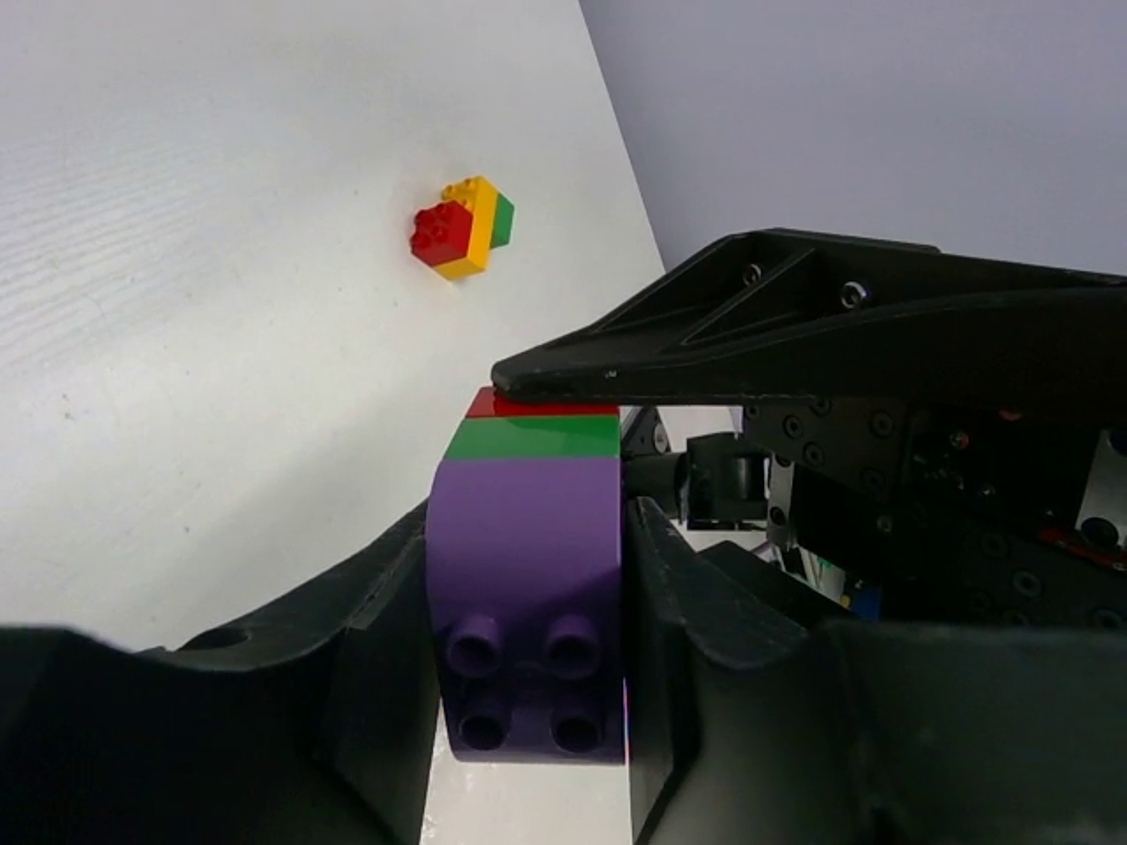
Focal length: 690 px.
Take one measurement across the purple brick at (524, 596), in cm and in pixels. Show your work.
Real span: about 5.3 cm
Edge pixels: (523, 458), (526, 759)
Span in the image = sqrt((526 - 523)^2 + (759 - 458)^2) = 301 px
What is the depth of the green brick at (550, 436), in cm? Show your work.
Real span: about 3.0 cm
Edge pixels: (453, 438), (618, 435)
Span in the image = sqrt((618 - 453)^2 + (438 - 435)^2) = 165 px
Depth = focal length * real span / span in the image = 690 * 3.0 / 165 = 12.5 cm
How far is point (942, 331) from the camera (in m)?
0.118
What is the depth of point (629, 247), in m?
0.701
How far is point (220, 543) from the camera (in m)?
0.317
